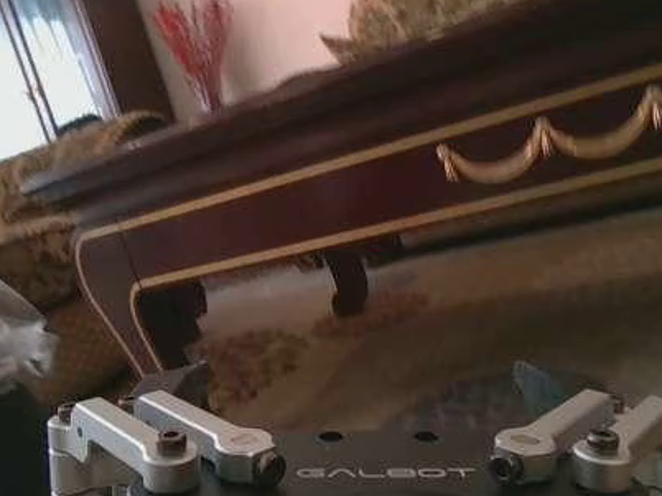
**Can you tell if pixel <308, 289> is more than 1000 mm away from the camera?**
Yes

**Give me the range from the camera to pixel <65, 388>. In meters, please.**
1.457 m

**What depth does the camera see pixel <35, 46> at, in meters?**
3.137 m

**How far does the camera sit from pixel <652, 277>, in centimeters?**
125.9 cm

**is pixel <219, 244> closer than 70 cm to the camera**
No

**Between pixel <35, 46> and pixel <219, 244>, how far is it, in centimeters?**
277.4 cm

